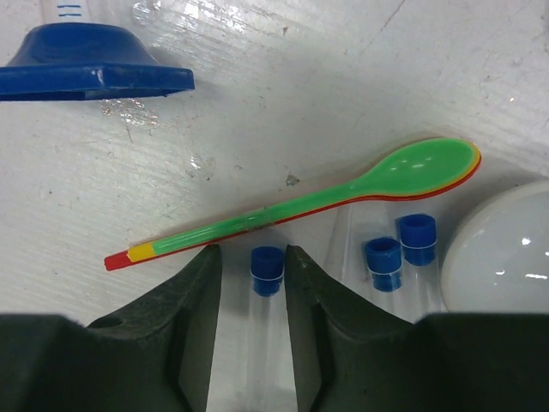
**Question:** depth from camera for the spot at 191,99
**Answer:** 13.0cm.

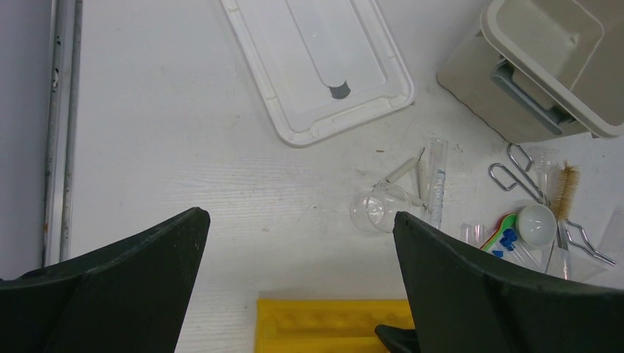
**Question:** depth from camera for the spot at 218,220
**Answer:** 40.3cm.

